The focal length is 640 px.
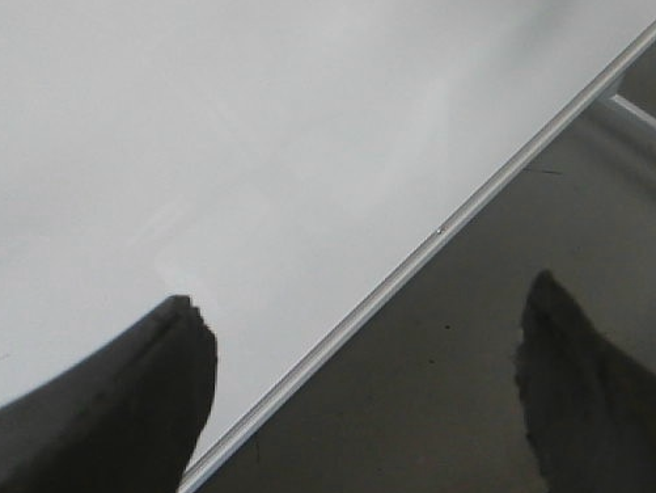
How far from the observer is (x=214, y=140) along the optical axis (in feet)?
1.23

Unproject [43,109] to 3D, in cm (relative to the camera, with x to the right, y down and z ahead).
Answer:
(-14.0, -6.8, 32.3)

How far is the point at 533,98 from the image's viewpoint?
0.50 metres

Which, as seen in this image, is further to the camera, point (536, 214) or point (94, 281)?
point (536, 214)

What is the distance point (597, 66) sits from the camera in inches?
20.78

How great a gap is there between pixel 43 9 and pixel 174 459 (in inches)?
10.71

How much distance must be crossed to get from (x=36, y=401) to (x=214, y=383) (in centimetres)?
4.1

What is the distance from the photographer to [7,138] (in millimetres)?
320

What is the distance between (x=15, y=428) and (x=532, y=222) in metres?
1.23

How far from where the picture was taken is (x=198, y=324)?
110 millimetres

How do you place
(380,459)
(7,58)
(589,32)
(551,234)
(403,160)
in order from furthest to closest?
1. (551,234)
2. (380,459)
3. (589,32)
4. (403,160)
5. (7,58)

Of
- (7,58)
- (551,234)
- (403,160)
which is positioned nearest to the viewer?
(7,58)

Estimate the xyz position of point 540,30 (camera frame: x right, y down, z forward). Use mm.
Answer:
(164, -166, 478)

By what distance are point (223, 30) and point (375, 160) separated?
141 mm

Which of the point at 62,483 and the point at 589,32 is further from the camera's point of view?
the point at 589,32

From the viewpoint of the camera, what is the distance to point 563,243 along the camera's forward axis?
1203 millimetres

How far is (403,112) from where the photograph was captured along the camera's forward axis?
0.44 meters

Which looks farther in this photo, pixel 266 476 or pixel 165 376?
pixel 266 476

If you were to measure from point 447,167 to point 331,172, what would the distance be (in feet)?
0.34

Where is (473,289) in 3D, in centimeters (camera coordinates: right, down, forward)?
(27.1, 7.9, 119.3)

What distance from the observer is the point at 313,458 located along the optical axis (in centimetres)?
112.4

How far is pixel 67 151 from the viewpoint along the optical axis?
0.34 meters

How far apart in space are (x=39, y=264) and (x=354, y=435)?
86.0 cm
